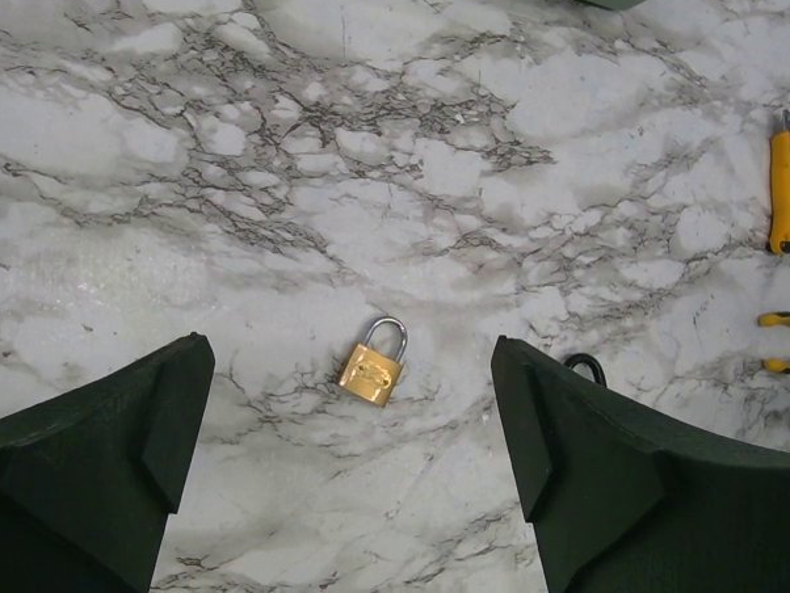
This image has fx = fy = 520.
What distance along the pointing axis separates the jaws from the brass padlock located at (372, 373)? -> Around 9.1 centimeters to go.
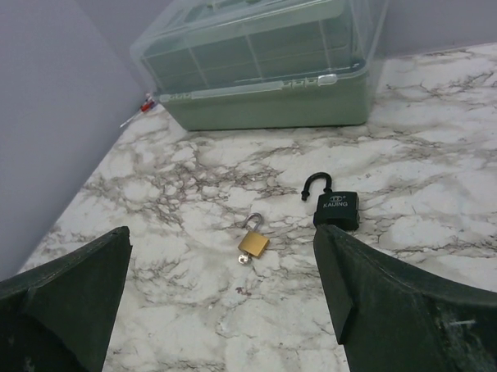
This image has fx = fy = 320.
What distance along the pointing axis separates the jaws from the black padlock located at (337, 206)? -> Around 17.5 centimeters to go.
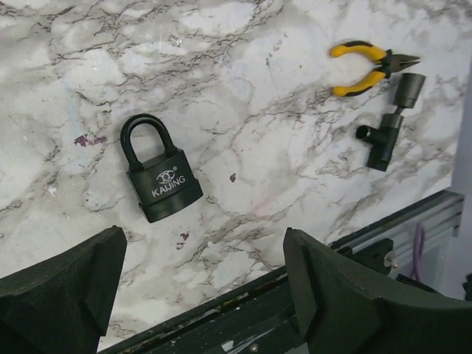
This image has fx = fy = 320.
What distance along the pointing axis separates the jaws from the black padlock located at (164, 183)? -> Around 10.0 centimeters to go.
